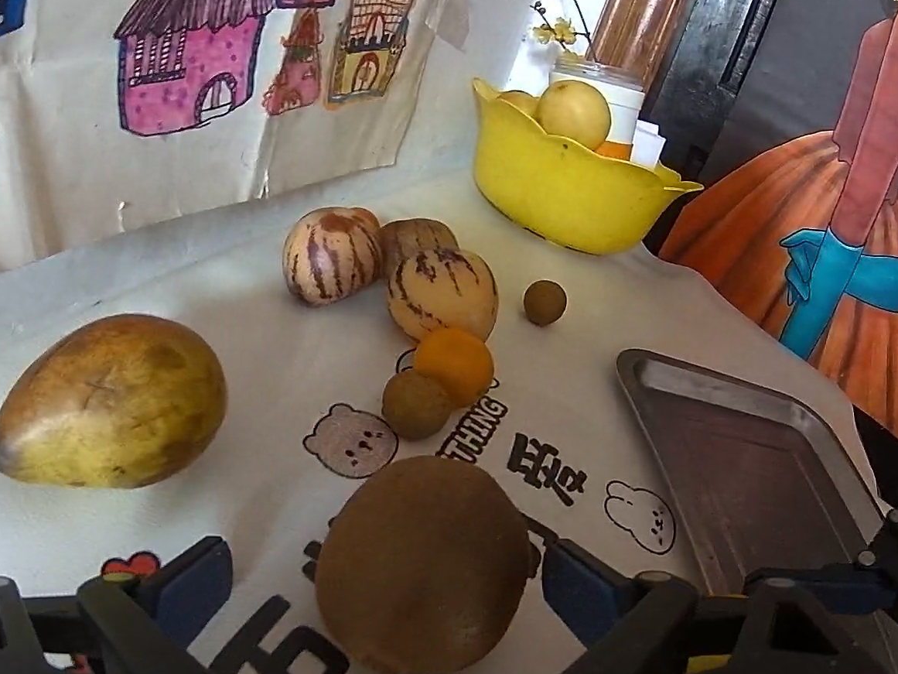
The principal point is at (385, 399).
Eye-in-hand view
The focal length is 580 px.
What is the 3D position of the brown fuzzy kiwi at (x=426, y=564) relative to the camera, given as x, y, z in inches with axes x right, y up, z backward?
(0.4, -1.4, -5.1)
